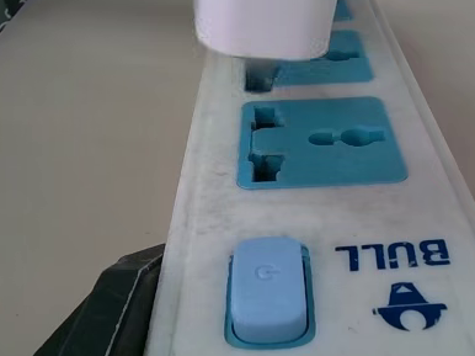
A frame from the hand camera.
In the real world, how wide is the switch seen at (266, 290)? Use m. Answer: I'd put it at 0.011 metres.
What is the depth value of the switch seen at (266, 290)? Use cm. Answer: 6.9 centimetres, roughly.
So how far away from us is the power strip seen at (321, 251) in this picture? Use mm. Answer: About 77 millimetres from the camera.
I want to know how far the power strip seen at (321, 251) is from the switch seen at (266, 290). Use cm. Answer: Looks like 1.3 centimetres.
